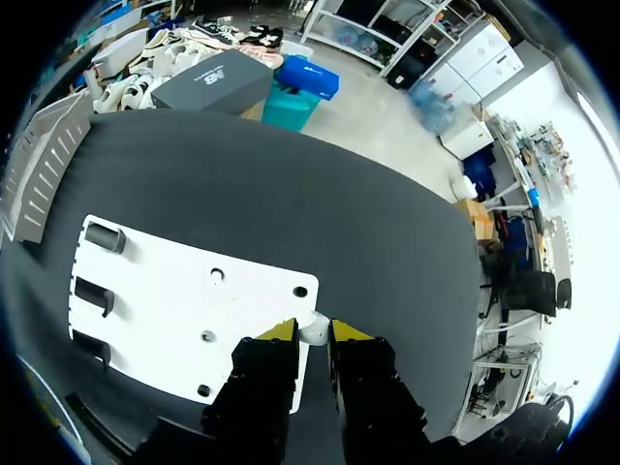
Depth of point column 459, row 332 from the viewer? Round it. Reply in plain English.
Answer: The range from the camera to point column 459, row 332 is 0.28m.
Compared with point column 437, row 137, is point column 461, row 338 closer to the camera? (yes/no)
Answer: Yes.
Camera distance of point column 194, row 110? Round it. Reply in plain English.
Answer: From the lens, point column 194, row 110 is about 0.21m away.
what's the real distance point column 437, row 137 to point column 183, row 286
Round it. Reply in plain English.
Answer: In the real scene, point column 437, row 137 and point column 183, row 286 are separated by 2.78m, point to point.
